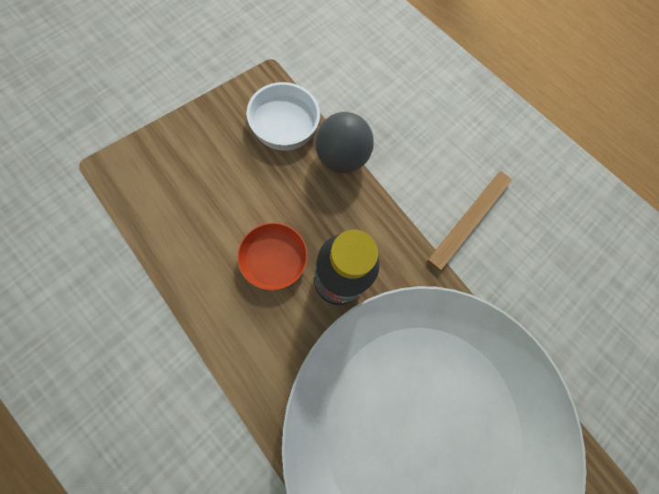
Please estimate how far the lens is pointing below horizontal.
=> 74°.
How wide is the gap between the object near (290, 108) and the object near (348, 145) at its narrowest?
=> 0.009 m.
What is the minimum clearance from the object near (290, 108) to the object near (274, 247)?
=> 0.081 m.
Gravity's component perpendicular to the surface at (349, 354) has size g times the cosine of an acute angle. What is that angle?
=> 30°.
